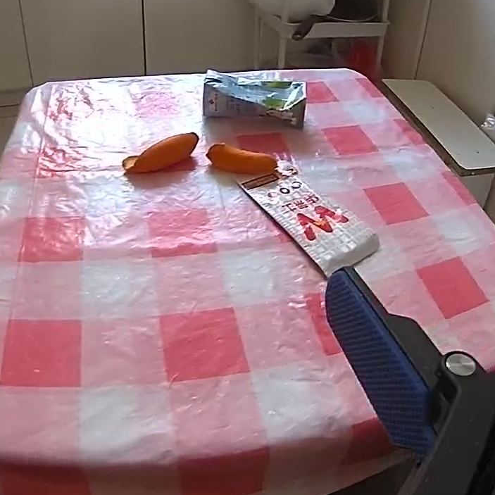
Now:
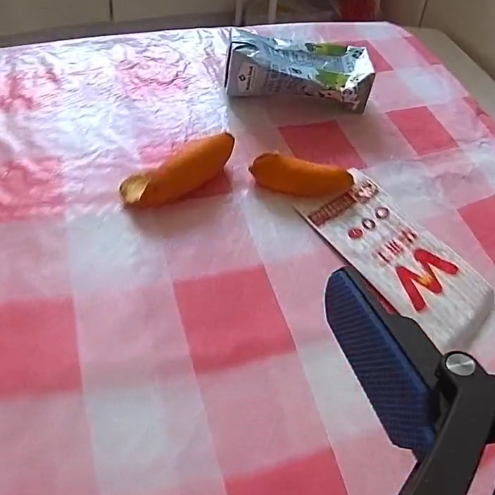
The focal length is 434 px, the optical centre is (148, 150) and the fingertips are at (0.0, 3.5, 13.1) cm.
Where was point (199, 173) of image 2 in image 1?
[172, 155]
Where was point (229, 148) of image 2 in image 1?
[194, 143]
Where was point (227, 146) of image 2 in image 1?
[193, 141]
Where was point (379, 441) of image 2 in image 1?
[265, 308]
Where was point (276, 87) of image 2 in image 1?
[236, 109]
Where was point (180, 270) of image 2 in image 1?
[153, 206]
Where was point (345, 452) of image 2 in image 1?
[241, 311]
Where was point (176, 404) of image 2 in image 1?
[137, 272]
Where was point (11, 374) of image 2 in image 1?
[42, 251]
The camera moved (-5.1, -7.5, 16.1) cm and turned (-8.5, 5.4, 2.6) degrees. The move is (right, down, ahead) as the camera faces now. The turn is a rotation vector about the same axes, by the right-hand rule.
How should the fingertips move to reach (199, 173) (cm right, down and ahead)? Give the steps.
In image 1: (172, 155)
Lens distortion: small
Corrected for the turn = (172, 155) rotated by (8.5, -5.4, -2.6) degrees = (130, 90)
Parallax in y = 90 - 173 = -83 px
Pixels from centre = 90 - 150 = -60 px
Depth = (focal length · move down - pixels from centre · move ahead) / parallax = (434 · (-7.5) - (-60) · 16.1) / (-83) = (-3255 - (-966)) / (-83) = -2289 / (-83) = 27.6 cm
Right of the camera = (x - centre x) · depth / focal length = (199 - 148) · 27.6 / 434 = 3.2 cm
Down from the camera = (y - centre y) · depth / focal length = (173 - 150) · 27.6 / 434 = 1.5 cm
Offset = (right, down, depth) - fingertips = (3.2, 1.5, 27.6) - (0.0, 3.5, 13.1) = (3.2, -2.0, 14.5) cm
If I closed now, would that point be between the fingertips? no
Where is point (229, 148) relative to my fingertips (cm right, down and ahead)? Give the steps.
In image 1: (194, 143)
Lens distortion: small
Corrected for the turn = (194, 143) rotated by (8.5, -5.4, -2.6) degrees = (151, 77)
Parallax in x = 151 - 229 = -78 px
Pixels from centre = 151 - 148 = 3 px
Depth = (focal length · move right - pixels from centre · move ahead) / parallax = (434 · (-5.1) - 3 · 16.1) / (-78) = (-2213.4 - 48.3) / (-78) = -2261.7 / (-78) = 29.0 cm
Right of the camera = (x - centre x) · depth / focal length = (229 - 148) · 29.0 / 434 = 5.4 cm
Down from the camera = (y - centre y) · depth / focal length = (148 - 150) · 29.0 / 434 = -0.1 cm
Offset = (right, down, depth) - fingertips = (5.4, -0.1, 29.0) - (0.0, 3.5, 13.1) = (5.4, -3.6, 15.9) cm
If I closed now, would that point be between the fingertips? no
